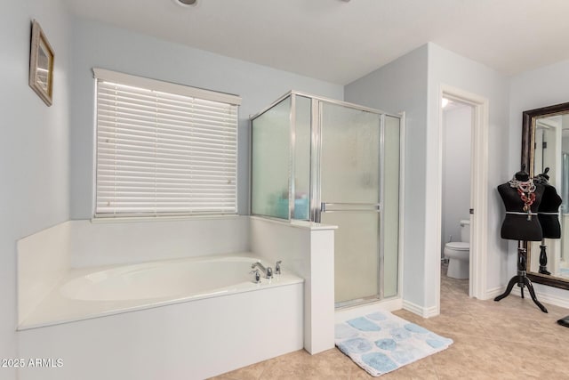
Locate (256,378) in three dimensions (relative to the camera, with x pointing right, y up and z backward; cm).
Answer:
(-16, -108, -159)

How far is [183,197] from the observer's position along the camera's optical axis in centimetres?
255

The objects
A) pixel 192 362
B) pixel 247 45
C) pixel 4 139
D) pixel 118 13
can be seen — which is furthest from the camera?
pixel 247 45

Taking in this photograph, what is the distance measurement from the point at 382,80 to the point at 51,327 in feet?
10.4

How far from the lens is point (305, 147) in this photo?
2215 millimetres

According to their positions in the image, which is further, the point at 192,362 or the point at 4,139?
the point at 192,362

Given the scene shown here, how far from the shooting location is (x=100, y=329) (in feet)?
4.44

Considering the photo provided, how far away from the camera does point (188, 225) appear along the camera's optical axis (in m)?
2.55

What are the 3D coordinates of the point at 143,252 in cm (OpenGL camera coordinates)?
(-121, -53, -237)

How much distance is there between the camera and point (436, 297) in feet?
8.04

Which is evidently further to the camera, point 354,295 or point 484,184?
point 484,184

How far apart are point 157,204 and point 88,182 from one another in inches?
21.0

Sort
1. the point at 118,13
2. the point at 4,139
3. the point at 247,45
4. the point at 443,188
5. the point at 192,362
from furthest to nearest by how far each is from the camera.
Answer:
the point at 443,188, the point at 247,45, the point at 118,13, the point at 192,362, the point at 4,139

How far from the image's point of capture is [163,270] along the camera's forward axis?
228 centimetres

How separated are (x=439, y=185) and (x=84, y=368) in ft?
9.03

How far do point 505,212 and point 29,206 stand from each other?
13.2 ft

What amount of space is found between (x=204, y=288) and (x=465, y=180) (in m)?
3.97

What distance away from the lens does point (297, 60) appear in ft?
9.11

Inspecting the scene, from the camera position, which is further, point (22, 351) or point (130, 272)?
point (130, 272)

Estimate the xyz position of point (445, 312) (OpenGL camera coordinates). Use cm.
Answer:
(145, -110, -249)

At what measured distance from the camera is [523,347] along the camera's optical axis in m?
1.92

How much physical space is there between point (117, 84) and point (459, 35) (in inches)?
112

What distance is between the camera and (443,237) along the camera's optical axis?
4.38 meters
